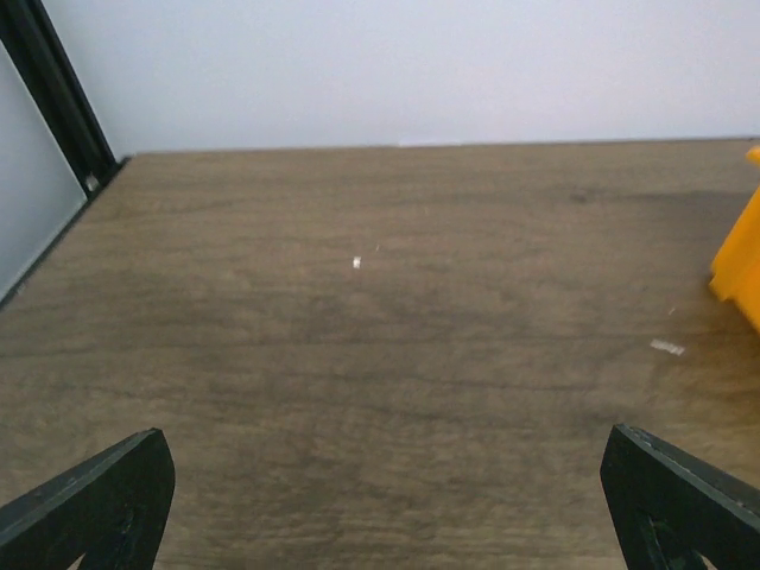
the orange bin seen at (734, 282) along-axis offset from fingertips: 16.3 cm
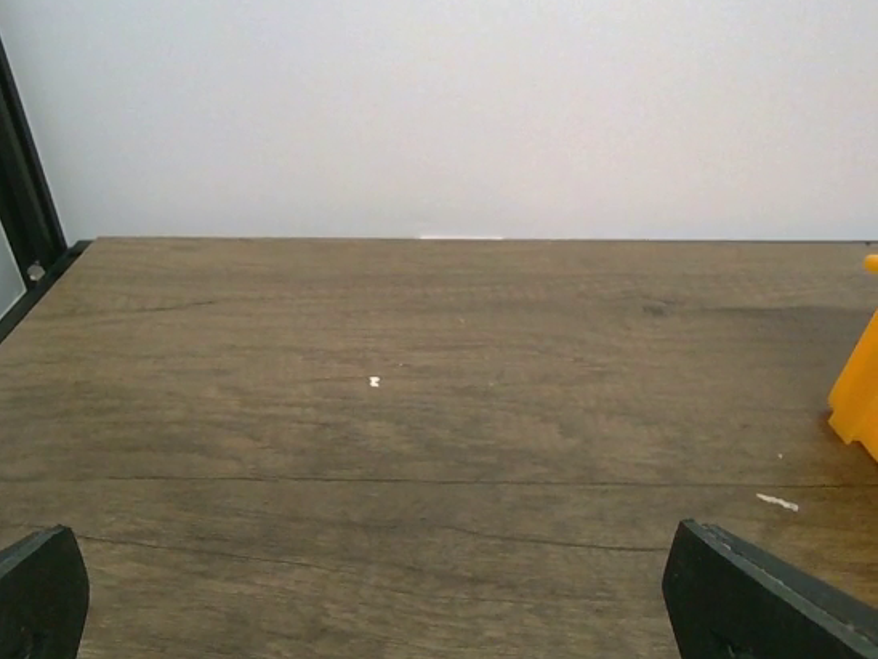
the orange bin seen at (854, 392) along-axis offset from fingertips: 16.7 cm
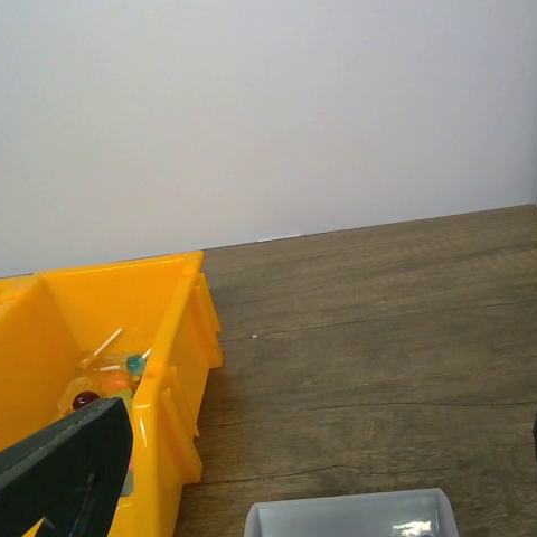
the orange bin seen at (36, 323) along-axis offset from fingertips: 16.8 cm
